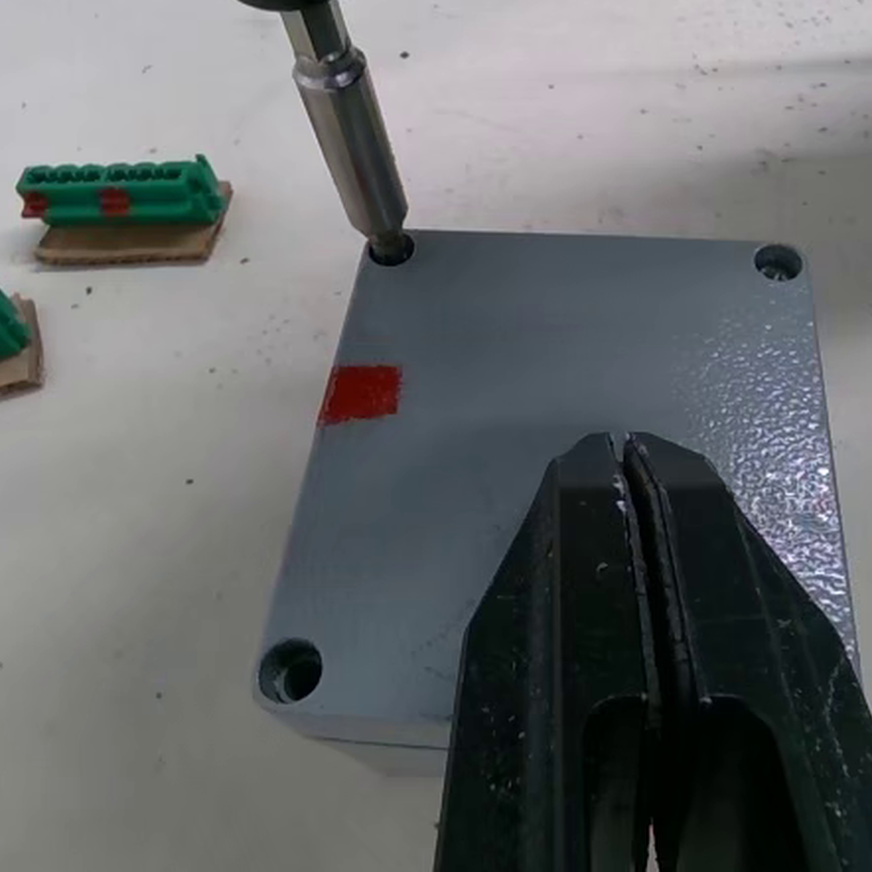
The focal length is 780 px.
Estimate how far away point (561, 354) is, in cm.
11.2
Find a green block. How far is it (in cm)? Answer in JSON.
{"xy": [146, 192], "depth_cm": 19.3}
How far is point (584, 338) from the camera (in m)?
0.114
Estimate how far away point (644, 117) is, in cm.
22.8
